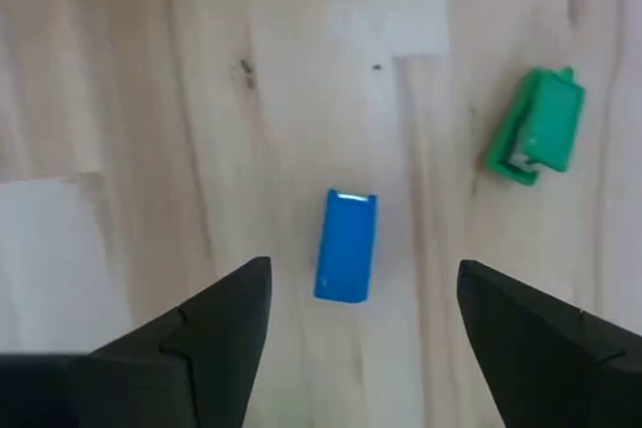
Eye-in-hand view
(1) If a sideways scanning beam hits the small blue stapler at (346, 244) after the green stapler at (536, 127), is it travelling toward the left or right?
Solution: Left
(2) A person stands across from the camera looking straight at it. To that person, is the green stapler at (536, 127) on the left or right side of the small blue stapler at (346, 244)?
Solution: Left
